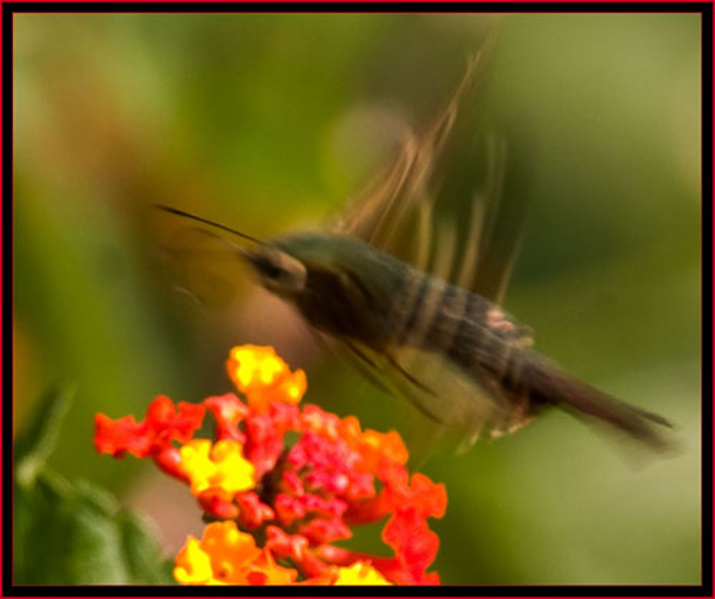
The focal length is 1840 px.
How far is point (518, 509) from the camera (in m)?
0.214
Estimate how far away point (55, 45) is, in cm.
22.0
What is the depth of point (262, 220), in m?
0.217
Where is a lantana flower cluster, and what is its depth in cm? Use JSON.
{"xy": [283, 483], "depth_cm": 15.1}
